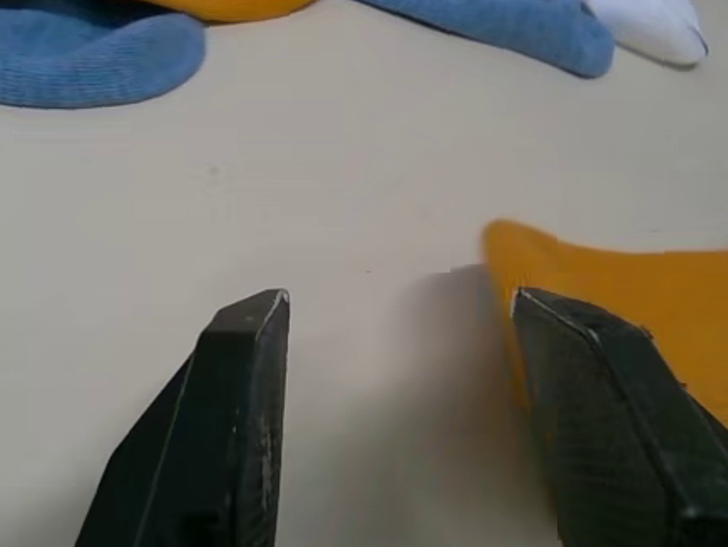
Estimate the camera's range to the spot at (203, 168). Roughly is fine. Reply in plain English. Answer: The distance from the camera to the spot at (203, 168) is 15 centimetres.
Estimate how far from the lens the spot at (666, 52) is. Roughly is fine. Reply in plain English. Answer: The spot at (666, 52) has a depth from the camera of 28 centimetres.
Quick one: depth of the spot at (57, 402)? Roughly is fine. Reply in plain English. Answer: The spot at (57, 402) is at a depth of 11 centimetres.
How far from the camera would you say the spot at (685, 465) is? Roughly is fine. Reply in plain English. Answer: From the lens, the spot at (685, 465) is about 6 centimetres away.
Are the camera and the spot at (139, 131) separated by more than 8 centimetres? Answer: yes
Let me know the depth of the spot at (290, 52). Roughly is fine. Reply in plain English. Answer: From the viewpoint of this photo, the spot at (290, 52) is 19 centimetres away.
